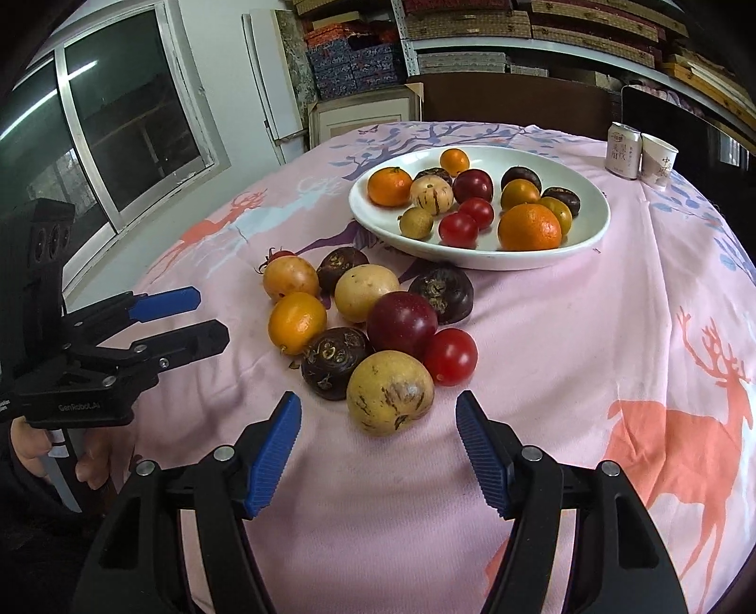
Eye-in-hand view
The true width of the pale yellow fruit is 40 mm.
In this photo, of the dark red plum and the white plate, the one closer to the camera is the dark red plum.
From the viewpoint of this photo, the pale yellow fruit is 120 mm away.
